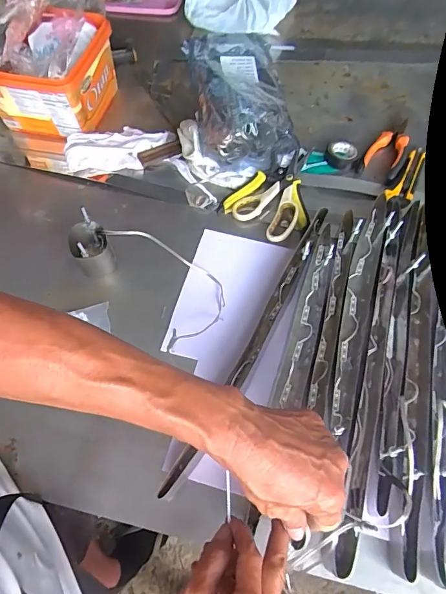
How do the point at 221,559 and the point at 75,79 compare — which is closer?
the point at 221,559

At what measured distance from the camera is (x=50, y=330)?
0.880 ft

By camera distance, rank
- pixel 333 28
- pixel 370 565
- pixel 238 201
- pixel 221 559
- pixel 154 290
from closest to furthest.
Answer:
pixel 221 559 → pixel 370 565 → pixel 154 290 → pixel 238 201 → pixel 333 28

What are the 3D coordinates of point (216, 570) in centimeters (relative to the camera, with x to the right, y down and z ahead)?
(-0.5, 22.1, 31.7)

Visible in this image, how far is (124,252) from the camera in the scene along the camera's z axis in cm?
55.9

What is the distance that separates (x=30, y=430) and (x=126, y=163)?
1.415 ft

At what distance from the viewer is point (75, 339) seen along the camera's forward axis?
0.893 ft

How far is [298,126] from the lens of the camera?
675 mm

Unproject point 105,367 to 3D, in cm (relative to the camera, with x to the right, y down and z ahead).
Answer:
(-8.2, 4.9, 27.3)

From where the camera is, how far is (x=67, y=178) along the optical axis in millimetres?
661

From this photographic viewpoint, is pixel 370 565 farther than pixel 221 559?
Yes

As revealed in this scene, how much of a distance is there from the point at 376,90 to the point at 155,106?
1.364ft

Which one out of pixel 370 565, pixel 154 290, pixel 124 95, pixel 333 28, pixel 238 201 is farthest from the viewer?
pixel 333 28

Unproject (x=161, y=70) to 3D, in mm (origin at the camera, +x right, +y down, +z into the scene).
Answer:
(-124, -454, 785)

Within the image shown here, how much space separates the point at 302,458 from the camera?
29.2cm

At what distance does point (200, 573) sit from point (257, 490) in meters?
0.095

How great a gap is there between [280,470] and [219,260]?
0.339 metres

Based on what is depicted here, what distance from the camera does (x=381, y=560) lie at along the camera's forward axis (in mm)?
410

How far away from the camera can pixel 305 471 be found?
0.946 feet

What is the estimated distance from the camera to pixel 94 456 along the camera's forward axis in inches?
18.58

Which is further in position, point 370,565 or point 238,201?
point 238,201

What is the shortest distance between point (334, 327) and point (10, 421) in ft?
1.398
